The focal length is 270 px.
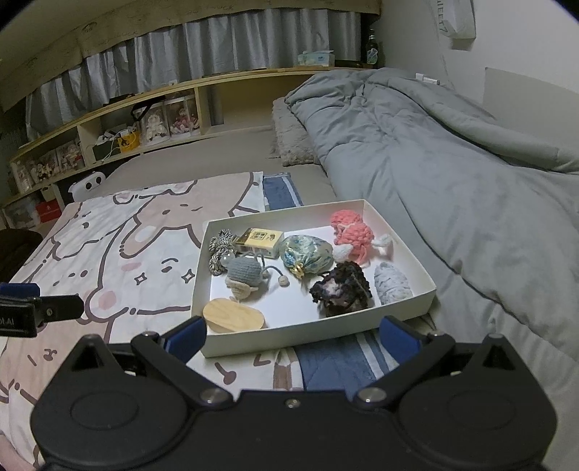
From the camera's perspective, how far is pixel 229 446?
40 mm

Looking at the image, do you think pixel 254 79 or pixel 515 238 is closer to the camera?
pixel 515 238

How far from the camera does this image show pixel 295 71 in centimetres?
103.1

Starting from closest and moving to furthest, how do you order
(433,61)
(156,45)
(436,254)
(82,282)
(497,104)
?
(436,254), (82,282), (497,104), (433,61), (156,45)

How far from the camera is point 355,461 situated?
37mm

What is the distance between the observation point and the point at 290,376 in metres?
0.286

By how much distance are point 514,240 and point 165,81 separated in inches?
66.09

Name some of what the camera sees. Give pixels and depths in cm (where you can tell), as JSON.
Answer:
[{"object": "wooden shelf", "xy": [126, 126], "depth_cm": 118.6}, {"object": "cartoon-print blanket", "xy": [126, 236], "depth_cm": 54.6}, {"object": "yellow box", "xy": [259, 239], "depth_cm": 46.7}, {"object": "blue-green pouch", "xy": [307, 251], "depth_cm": 41.3}, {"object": "pink crochet toy", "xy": [350, 230], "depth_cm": 43.1}, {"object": "rope knot", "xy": [219, 246]}]

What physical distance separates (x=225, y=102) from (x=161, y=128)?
38.2 cm

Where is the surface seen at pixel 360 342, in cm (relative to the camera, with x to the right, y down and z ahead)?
(8.3, 11.7, 32.6)

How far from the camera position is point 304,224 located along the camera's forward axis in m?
0.526

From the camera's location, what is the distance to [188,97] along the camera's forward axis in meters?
1.066

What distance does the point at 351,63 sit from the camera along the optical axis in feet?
3.660

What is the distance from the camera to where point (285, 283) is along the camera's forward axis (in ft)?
1.329

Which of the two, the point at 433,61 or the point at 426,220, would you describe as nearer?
the point at 426,220

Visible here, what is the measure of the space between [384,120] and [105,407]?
0.807 metres

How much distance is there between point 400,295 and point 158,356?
309 mm

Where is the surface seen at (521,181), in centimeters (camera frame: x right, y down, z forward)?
(41.4, -12.9, 35.0)
